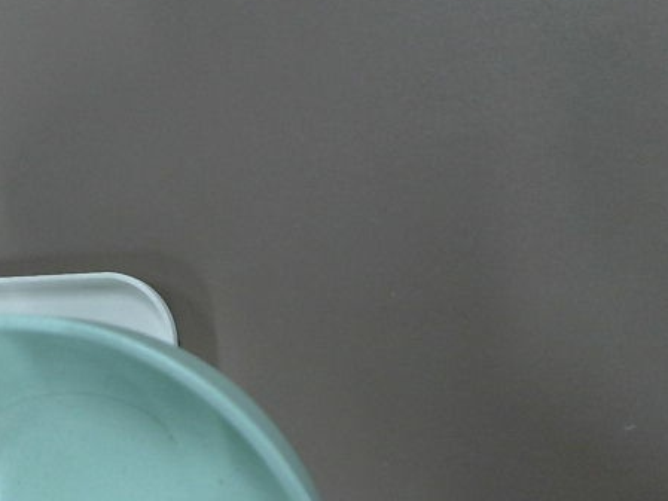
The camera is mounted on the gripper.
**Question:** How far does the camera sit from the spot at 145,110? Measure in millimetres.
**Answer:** about 336 mm

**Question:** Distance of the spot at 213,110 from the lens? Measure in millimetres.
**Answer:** about 329 mm

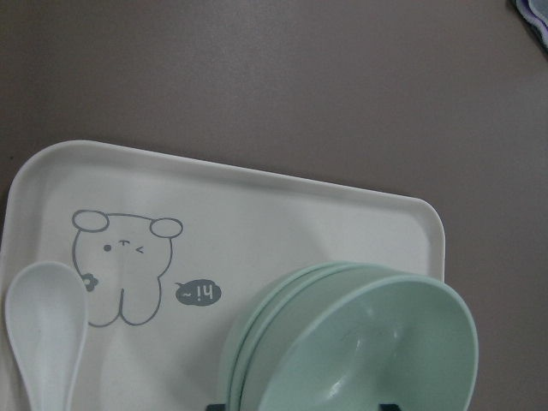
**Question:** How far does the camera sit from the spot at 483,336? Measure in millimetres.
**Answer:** about 370 mm

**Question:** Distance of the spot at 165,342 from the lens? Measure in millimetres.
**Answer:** about 235 mm

